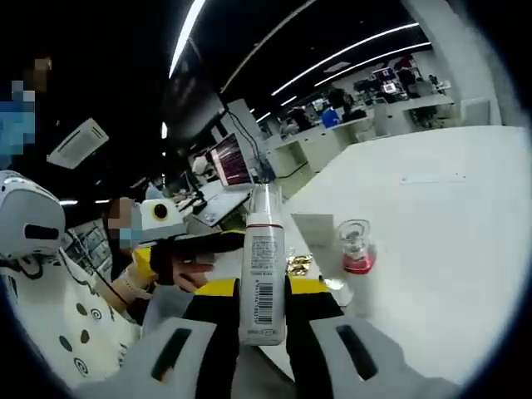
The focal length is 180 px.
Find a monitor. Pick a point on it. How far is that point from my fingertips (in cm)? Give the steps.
Where the fingertips would meet: pixel (278, 271), depth ~ 12.8 cm
Monitor: pixel (228, 157), depth ~ 78.1 cm
Forward = object depth - fingertip depth = 78.1 - 12.8 = 65.3 cm
Right of the fingertips ~ -17.3 cm
Down from the fingertips ~ -25.0 cm
Distance = sqrt(forward**2 + right**2 + down**2) = sqrt(65.3**2 + (-17.3)**2 + (-25.0)**2) = 72.0 cm
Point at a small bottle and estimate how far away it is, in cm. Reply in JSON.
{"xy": [261, 327], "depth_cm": 8.5}
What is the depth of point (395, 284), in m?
0.206
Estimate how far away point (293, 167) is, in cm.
385.3
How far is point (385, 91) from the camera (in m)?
3.082
